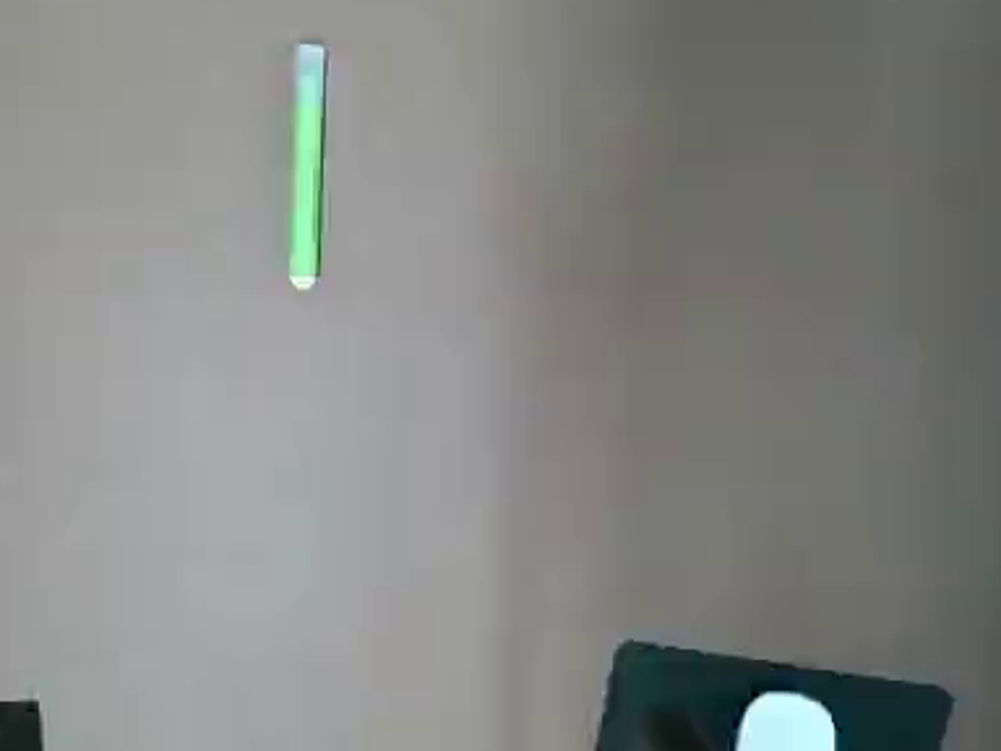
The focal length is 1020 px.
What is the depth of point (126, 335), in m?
0.593
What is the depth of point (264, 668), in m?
0.625
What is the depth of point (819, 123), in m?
0.560
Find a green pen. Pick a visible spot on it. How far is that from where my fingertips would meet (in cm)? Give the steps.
Where the fingertips would meet: at (344, 720), depth ≈ 15.6 cm
Green pen: at (308, 53), depth ≈ 56.1 cm
Forward = object depth - fingertip depth = 56.1 - 15.6 = 40.5 cm
Right of the fingertips ≈ -4.1 cm
Down from the fingertips ≈ -23.9 cm
Distance = √(forward² + right² + down²) = √(40.5² + (-4.1)² + (-23.9)²) = 47.2 cm
